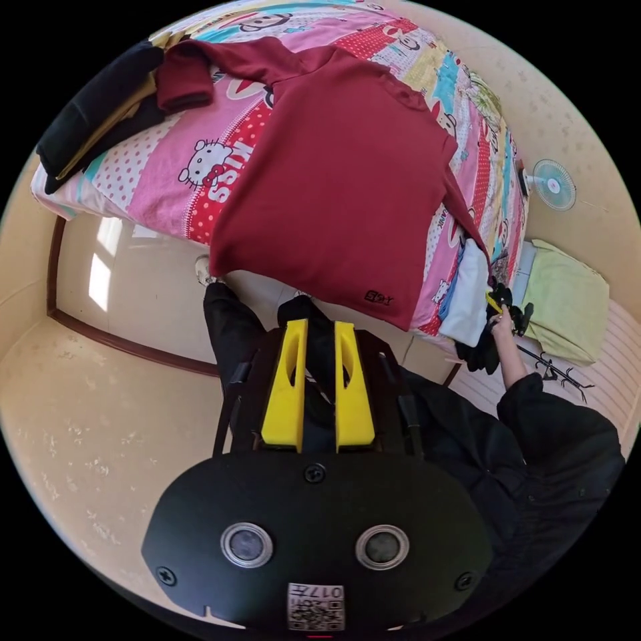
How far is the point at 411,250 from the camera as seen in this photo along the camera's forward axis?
0.45 m

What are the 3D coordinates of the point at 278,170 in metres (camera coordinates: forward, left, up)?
(0.261, 0.082, 0.277)

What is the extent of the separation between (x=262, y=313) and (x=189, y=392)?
0.62m

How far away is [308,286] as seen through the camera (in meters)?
0.43

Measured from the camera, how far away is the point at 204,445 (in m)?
0.63

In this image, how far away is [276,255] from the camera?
35.0 centimetres

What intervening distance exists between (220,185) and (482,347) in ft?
3.52

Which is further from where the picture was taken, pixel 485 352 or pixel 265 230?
pixel 485 352

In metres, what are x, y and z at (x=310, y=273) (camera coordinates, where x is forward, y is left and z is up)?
(0.392, 0.028, 0.113)

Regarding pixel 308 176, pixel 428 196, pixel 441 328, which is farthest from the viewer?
pixel 441 328

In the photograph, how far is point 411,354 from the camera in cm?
182.0

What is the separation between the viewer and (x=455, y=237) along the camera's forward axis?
54.5 centimetres

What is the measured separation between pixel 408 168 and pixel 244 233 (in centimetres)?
44.7

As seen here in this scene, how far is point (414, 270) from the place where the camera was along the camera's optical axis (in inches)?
18.82

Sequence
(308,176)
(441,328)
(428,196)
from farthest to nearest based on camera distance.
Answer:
1. (441,328)
2. (428,196)
3. (308,176)

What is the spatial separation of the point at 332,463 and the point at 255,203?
0.36m

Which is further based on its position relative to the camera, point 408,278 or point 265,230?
point 408,278

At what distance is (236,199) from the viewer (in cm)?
25.5

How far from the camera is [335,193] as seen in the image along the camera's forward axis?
32.3 cm

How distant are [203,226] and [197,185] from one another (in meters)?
0.08

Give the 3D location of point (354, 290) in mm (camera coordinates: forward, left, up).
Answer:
(447, -75, 85)

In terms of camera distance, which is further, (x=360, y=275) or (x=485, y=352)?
(x=485, y=352)

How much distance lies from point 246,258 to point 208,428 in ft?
2.70
